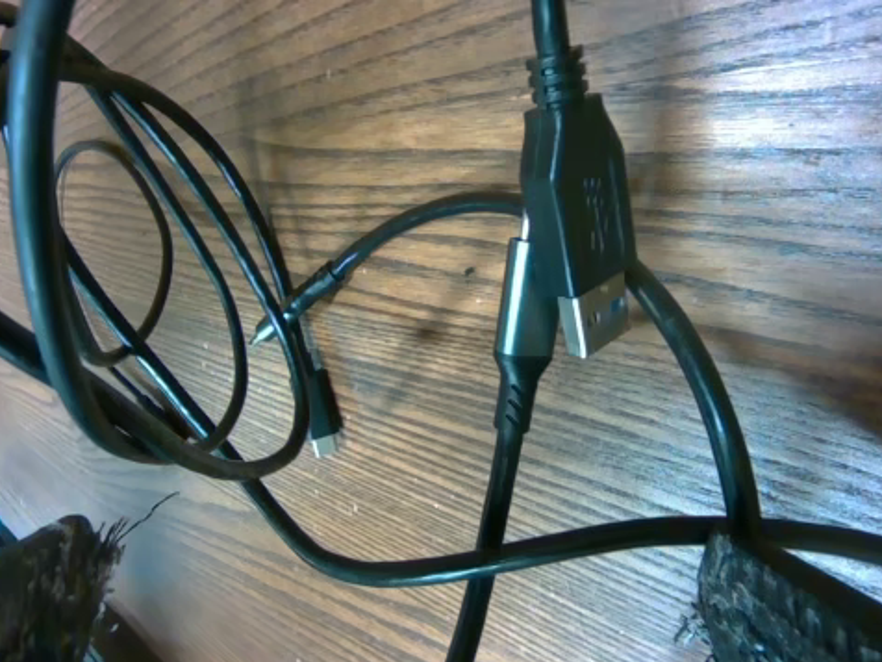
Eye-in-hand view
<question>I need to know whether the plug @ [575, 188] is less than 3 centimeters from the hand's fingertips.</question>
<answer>No</answer>
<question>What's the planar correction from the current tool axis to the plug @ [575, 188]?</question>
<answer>Right: 2.4 centimeters, then up: 5.3 centimeters</answer>
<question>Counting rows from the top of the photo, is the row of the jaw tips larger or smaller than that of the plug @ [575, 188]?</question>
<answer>Larger</answer>
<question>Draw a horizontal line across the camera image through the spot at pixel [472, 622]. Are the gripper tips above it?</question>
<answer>Yes</answer>
